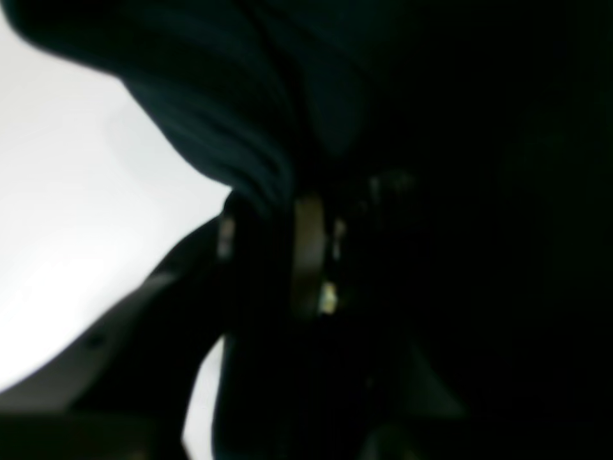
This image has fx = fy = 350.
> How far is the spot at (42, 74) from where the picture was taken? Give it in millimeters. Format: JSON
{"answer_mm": 89}
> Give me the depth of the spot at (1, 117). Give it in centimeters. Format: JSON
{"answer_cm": 8.7}
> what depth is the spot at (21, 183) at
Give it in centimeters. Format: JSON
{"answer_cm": 9.0}
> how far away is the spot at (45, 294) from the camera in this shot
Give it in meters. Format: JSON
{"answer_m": 0.093}
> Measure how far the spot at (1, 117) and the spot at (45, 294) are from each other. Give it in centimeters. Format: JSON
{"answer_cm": 5.1}
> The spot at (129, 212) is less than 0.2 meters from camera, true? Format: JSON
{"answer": true}
